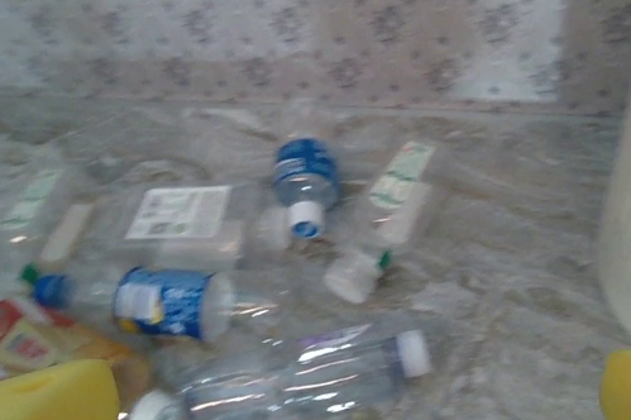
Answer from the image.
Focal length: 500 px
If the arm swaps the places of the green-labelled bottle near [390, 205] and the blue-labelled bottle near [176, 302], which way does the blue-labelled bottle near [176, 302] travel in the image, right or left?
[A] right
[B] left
A
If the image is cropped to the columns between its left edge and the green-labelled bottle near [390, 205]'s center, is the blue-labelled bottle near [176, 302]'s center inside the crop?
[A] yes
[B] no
A
